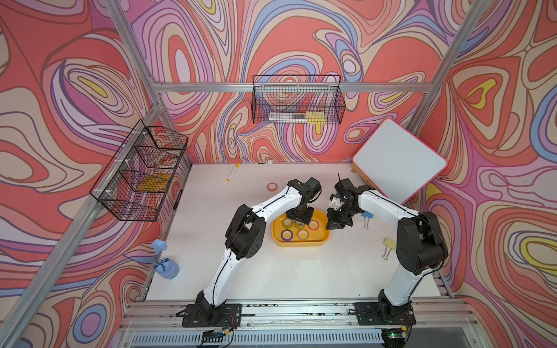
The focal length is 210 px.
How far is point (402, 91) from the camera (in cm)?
95.4
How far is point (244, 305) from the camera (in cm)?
78.8
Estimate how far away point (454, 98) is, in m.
0.813
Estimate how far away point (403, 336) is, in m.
0.704
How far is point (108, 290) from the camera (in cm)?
69.2
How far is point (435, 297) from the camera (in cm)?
80.1
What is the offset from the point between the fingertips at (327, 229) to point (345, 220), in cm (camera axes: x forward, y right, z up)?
-10.3, 4.5, 5.7
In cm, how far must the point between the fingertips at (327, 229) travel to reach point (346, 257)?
13.7
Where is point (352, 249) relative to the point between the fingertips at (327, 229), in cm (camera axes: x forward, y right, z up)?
1.0, 10.8, -8.8
